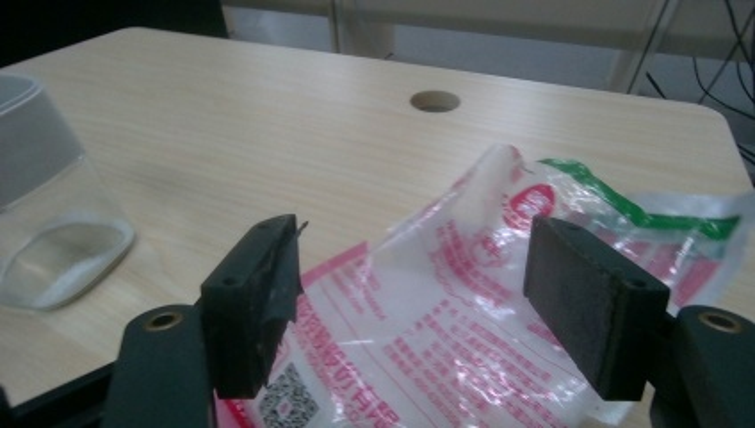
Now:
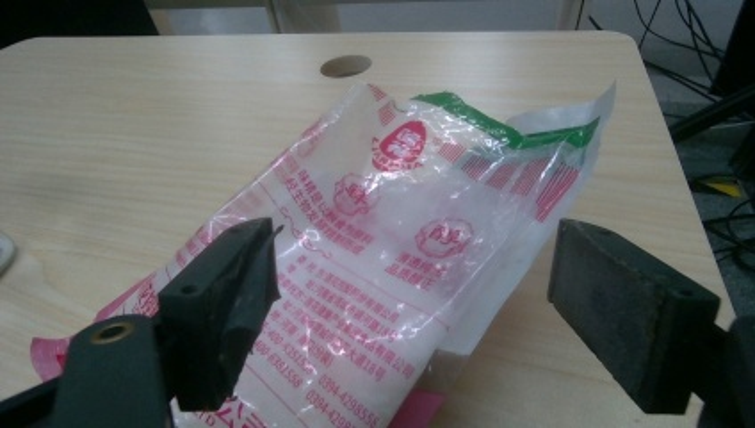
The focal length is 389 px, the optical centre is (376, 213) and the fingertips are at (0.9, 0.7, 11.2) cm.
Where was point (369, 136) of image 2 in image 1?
[500, 192]
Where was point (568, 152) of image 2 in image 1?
[700, 241]
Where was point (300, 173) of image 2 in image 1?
[448, 222]
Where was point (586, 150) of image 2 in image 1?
[726, 245]
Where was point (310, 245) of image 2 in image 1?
[451, 290]
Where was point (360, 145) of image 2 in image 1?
[493, 200]
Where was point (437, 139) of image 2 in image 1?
[564, 206]
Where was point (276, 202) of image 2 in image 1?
[427, 247]
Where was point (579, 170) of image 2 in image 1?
[719, 263]
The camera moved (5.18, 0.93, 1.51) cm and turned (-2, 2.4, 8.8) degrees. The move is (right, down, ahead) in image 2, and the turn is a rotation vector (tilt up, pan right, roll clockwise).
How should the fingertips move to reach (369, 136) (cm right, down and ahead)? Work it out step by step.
Same point in image 1: (500, 192)
Lens distortion: small
Corrected for the turn = (500, 192) rotated by (2, -2.4, -8.8) degrees = (477, 161)
Parallax in x = 477 − 369 = 108 px
Pixels from centre = 477 − 376 = 101 px
Depth = (focal length × move right − pixels from centre × move ahead) ÷ parallax = (389 × 5.18 − 101 × 1.51) ÷ 108 = (2015.02 − 152.51) ÷ 108 = 1862.51 ÷ 108 = 17.2 cm
Right of the camera = (x − centre x) × depth ÷ focal length = (369 − 376) × 17.2 ÷ 389 = -0.3 cm
Down from the camera = (y − centre y) × depth ÷ focal length = (136 − 213) × 17.2 ÷ 389 = -3.4 cm
From the fingertips = (right, down, depth) − fingertips = (-0.3, -3.4, 17.2) − (0.9, 0.7, 11.2) = (-1.2, -4.1, 6.0) cm
If I closed now, would that point be between the fingertips? no
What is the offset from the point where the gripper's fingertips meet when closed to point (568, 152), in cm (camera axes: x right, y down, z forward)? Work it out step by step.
Same point in image 1: (700, 241)
Lens distortion: small
Corrected for the turn = (700, 241) rotated by (2, -2.4, -8.8) degrees = (673, 180)
Parallax in x = 673 − 568 = 105 px
Pixels from centre = 673 − 376 = 297 px
Depth = (focal length × move right − pixels from centre × move ahead) ÷ parallax = (389 × 5.18 − 297 × 1.51) ÷ 105 = (2015.02 − 448.47) ÷ 105 = 1566.55 ÷ 105 = 14.9 cm
Right of the camera = (x − centre x) × depth ÷ focal length = (568 − 376) × 14.9 ÷ 389 = 7.4 cm
Down from the camera = (y − centre y) × depth ÷ focal length = (152 − 213) × 14.9 ÷ 389 = -2.3 cm
From the fingertips = (right, down, depth) − fingertips = (7.4, -2.3, 14.9) − (0.9, 0.7, 11.2) = (6.5, -3.0, 3.7) cm
If I closed now, would that point be between the fingertips? no
